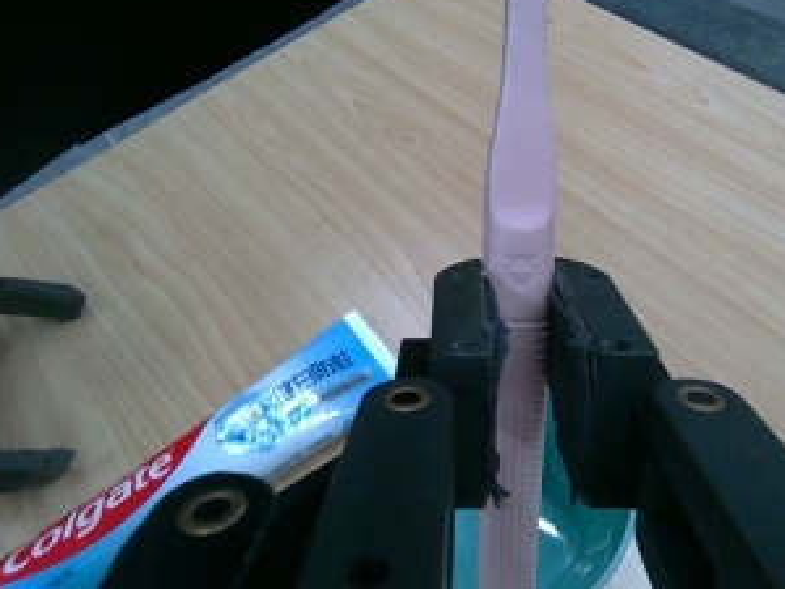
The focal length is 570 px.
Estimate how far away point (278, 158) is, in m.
0.396
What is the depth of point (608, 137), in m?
0.376
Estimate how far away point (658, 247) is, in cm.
32.6
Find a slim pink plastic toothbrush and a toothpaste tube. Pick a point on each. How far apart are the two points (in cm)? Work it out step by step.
Slim pink plastic toothbrush: pixel (519, 202), depth ~ 9.0 cm
Toothpaste tube: pixel (289, 414), depth ~ 26.9 cm
Offset in the image plane ~ 12.1 cm
Depth offset = 26.9 - 9.0 = 17.9 cm
Distance = sqrt(offset in the image plane**2 + depth offset**2) = sqrt(12.1**2 + 17.9**2) = 21.6 cm
